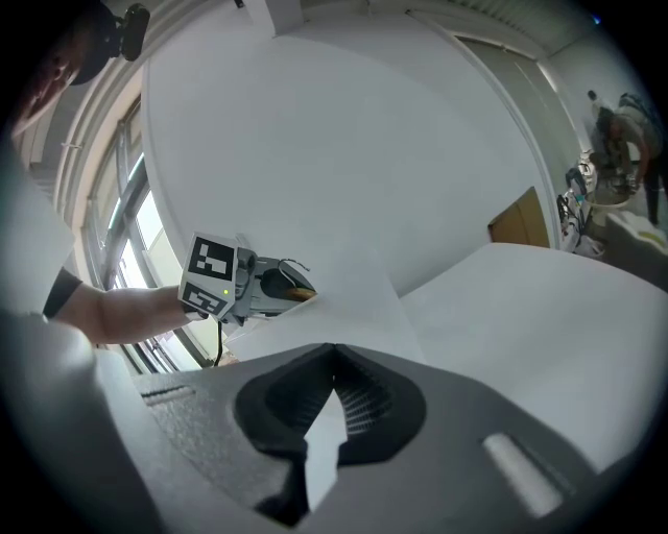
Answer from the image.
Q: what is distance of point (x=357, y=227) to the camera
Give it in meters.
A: 0.627 meters
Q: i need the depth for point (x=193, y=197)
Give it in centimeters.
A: 61.7 centimeters
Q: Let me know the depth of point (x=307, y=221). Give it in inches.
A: 24.7 inches
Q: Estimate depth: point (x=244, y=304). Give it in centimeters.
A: 20.3 centimeters
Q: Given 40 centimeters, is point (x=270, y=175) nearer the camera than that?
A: no
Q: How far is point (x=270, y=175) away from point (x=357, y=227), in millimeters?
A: 435 millimeters
